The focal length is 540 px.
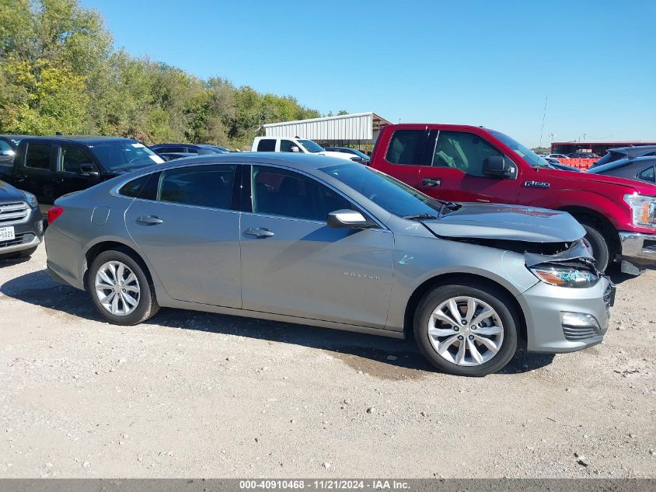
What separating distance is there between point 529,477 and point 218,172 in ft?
11.2

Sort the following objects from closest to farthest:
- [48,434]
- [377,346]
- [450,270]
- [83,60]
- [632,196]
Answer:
1. [48,434]
2. [450,270]
3. [377,346]
4. [632,196]
5. [83,60]

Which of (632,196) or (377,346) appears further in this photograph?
(632,196)

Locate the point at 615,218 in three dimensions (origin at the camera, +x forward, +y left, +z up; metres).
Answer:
(6.42, -3.42, 0.33)

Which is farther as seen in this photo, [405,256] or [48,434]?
[405,256]

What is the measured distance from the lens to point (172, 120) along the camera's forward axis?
5248 cm

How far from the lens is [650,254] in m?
6.31

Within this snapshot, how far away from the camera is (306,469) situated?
2983 mm

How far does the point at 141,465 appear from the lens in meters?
3.03

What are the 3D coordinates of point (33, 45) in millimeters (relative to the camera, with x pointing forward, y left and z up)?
(34952, 19061, 12961)

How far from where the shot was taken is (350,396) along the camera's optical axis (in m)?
3.81

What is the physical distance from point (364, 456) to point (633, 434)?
1.67 metres

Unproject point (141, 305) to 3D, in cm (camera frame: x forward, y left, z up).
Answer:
(506, 174, -56)

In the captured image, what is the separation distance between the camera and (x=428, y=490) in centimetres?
282

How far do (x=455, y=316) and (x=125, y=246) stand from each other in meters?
3.10

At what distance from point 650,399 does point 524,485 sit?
1531mm

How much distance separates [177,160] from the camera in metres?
5.09

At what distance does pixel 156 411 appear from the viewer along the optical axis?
3.61m

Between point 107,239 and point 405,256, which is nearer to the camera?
point 405,256

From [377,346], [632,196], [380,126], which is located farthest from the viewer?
[380,126]

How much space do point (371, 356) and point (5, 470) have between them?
2.64 m

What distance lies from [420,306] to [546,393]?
107cm

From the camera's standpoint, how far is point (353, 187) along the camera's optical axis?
4.49 meters
